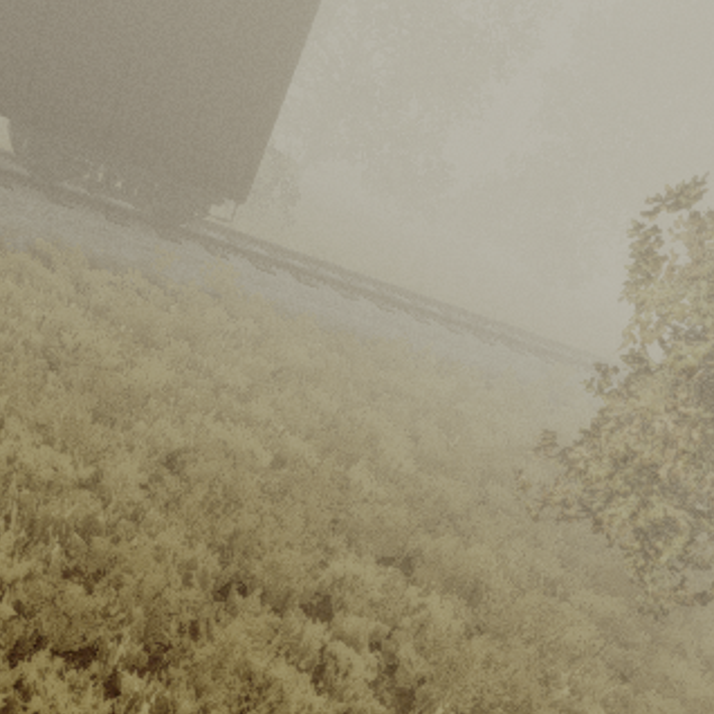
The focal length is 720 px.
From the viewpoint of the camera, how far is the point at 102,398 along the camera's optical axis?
7291 millimetres

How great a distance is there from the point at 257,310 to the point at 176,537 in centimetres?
759

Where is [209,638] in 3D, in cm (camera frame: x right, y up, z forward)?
(-111, -213, 508)

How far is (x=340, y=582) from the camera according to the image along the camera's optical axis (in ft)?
21.4

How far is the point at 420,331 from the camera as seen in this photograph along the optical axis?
16.7 metres

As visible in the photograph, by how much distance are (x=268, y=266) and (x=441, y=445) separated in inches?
264

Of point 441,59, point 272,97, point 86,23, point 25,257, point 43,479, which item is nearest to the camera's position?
point 43,479

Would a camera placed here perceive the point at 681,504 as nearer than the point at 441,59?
Yes

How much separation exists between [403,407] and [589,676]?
5786mm

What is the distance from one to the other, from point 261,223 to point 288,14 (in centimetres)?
991

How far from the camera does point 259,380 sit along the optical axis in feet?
31.2

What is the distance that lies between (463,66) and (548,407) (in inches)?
652

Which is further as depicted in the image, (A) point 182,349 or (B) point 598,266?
(B) point 598,266

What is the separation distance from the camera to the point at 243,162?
1327cm

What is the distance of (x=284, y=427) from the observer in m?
8.68

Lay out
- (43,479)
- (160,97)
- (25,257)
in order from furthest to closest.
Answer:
1. (160,97)
2. (25,257)
3. (43,479)

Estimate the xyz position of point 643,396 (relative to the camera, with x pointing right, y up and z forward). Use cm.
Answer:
(276, -48, 781)

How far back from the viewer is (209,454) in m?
6.58

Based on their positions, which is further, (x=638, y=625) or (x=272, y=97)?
(x=272, y=97)

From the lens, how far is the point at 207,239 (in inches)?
573
